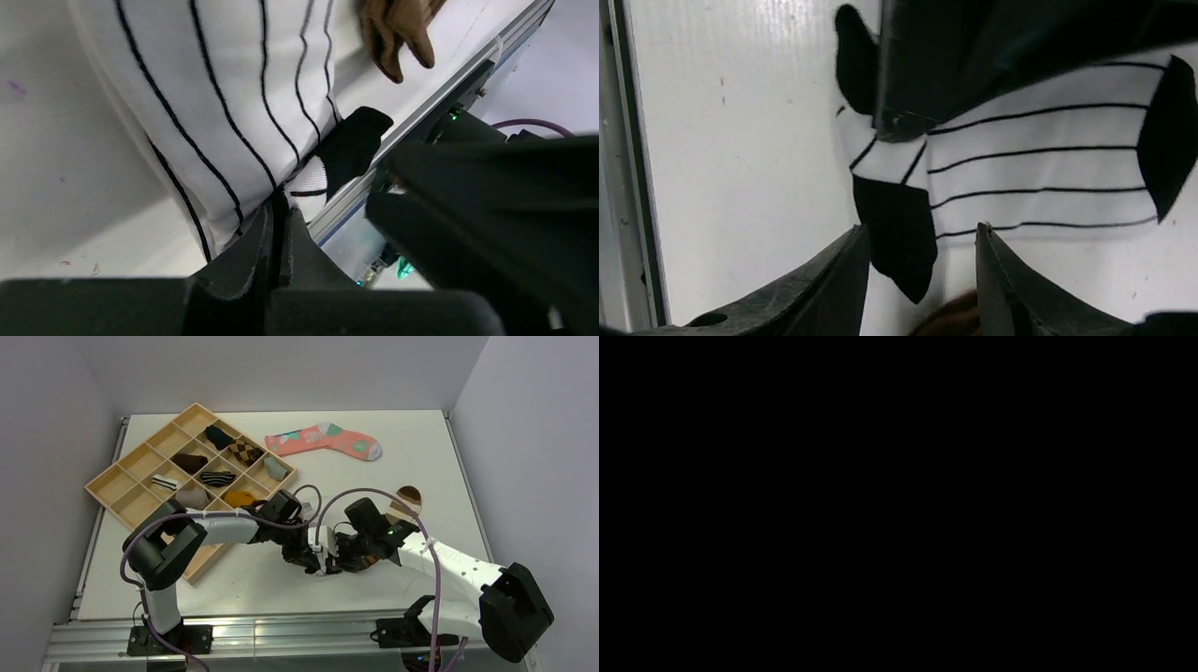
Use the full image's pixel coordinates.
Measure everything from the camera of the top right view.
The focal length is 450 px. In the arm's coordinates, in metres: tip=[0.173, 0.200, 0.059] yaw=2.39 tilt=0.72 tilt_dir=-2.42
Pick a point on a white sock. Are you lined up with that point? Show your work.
White sock: pixel (1054, 155)
Spot straight below the gripper: (918, 222)
Error right in the image ≈ 0.062 m
Error up in the image ≈ 0.021 m
Image right, in the arm's axes = (cos(yaw), sin(yaw)) = (cos(2.39), sin(2.39)) = (-0.731, 0.683)
Image up, in the arm's axes = (-sin(yaw), cos(yaw)) = (-0.683, -0.731)
Move = error right * image right + error up * image up = 0.062 * (-0.731, 0.683) + 0.021 * (-0.683, -0.731) = (-0.060, 0.027) m
New position = tip + move = (0.173, 0.200) + (-0.060, 0.027) = (0.113, 0.227) m
Distance to move = sqrt((-0.060)^2 + 0.027^2) = 0.066 m
Lined up (within 0.02 m)? 0.066 >= 0.02, so no
